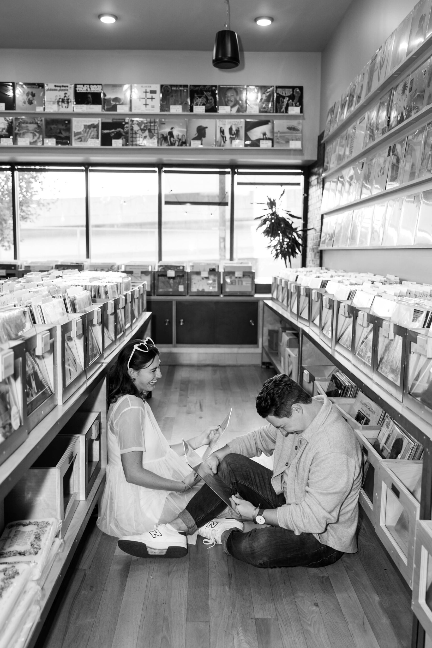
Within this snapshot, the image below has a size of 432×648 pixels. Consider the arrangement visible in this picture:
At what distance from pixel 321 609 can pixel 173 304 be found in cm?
486

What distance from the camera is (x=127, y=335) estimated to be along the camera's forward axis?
389 centimetres

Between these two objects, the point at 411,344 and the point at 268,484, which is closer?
the point at 411,344

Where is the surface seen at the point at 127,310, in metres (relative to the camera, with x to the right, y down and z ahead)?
(-0.64, -0.10, 4.02)

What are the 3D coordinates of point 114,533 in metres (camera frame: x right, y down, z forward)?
(-0.45, 0.93, 2.44)

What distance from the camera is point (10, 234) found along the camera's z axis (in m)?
7.52

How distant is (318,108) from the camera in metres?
6.95

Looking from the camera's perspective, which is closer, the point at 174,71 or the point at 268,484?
the point at 268,484

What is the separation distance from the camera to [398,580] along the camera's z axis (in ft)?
7.31

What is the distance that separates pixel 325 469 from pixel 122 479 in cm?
91

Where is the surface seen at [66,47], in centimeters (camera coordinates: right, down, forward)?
(-185, -341, 682)

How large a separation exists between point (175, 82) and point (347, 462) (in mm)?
6096

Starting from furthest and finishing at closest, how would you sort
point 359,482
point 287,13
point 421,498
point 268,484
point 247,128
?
1. point 247,128
2. point 287,13
3. point 268,484
4. point 359,482
5. point 421,498

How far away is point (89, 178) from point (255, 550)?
20.6ft

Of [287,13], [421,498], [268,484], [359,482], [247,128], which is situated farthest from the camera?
[247,128]

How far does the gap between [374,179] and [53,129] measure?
4237 millimetres

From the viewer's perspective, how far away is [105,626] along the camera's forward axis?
1912 mm

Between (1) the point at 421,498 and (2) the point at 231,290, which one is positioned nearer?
(1) the point at 421,498

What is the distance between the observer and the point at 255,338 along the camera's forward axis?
22.0 ft

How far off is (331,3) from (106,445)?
5003 mm

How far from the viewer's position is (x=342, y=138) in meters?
5.68

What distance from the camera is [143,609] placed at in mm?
2018

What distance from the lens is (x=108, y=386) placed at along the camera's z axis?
2732 millimetres
